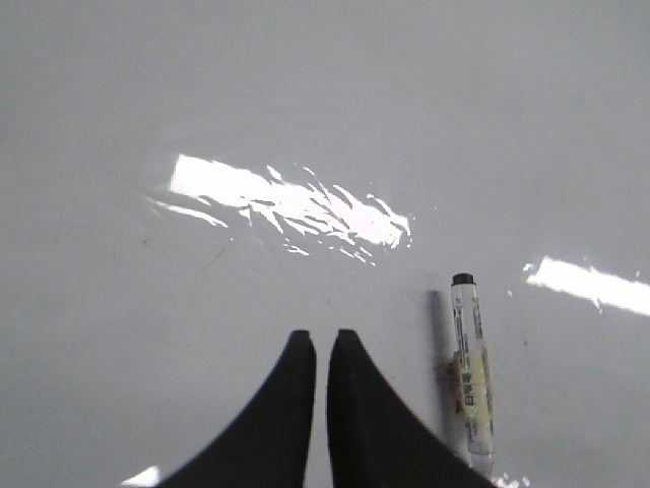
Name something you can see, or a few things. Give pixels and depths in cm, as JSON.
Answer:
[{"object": "marker", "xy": [470, 372], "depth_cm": 31.0}]

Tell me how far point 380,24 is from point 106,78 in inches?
8.20

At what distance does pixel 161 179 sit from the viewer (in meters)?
0.286

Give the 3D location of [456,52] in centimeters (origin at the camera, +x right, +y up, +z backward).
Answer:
(10.9, 14.2, -41.8)

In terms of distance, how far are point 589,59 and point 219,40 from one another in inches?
14.94

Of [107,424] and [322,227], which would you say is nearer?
[107,424]

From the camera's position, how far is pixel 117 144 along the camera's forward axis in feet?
0.920

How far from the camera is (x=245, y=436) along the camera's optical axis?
0.072m

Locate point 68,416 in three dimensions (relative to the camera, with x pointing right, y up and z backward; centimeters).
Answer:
(-12.1, -9.0, -23.7)

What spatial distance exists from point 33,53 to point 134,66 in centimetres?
5.1

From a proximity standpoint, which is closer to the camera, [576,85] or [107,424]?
[107,424]

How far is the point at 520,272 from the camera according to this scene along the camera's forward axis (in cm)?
38.6

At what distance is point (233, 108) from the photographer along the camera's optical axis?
31.6cm

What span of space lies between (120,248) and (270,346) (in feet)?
0.322

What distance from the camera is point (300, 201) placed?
0.320 m

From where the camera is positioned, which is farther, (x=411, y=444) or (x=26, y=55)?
(x=26, y=55)

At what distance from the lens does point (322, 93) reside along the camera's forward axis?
34.9cm

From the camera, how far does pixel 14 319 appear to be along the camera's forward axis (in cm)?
23.9
